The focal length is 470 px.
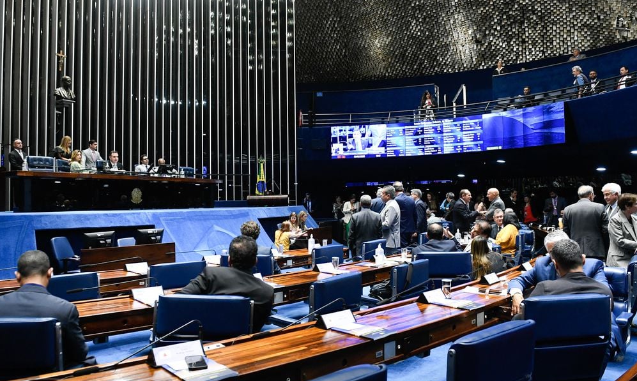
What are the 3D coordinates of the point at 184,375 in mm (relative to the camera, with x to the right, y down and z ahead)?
(-475, 659, 1653)

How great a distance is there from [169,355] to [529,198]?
48.2 feet

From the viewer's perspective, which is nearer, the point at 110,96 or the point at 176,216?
the point at 176,216

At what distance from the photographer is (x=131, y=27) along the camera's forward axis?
13.9 m

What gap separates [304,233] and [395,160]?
693cm

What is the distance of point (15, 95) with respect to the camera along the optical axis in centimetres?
1136

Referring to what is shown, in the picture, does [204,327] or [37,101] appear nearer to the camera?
[204,327]

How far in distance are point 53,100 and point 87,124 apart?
3.55 feet

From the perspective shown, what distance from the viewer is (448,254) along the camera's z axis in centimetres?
448

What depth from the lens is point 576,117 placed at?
1097cm

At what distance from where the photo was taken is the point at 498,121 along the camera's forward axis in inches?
485

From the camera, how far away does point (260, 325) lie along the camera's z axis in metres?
2.97

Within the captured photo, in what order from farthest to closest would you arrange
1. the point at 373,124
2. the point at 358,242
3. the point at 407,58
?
the point at 407,58, the point at 373,124, the point at 358,242

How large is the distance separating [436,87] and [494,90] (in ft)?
6.66

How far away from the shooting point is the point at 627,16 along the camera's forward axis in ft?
43.6

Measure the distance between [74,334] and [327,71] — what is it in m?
17.2

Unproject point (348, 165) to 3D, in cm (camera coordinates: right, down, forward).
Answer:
(99, -83, 1562)

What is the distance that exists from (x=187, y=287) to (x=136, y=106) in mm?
12453

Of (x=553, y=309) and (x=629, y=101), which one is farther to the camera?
(x=629, y=101)

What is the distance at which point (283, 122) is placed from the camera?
54.2 feet

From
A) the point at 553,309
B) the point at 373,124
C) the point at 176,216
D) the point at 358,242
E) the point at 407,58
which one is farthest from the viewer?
the point at 407,58

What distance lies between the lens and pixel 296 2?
60.1 feet

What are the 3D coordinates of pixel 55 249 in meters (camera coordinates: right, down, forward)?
(-3.28, 0.74, 5.72)
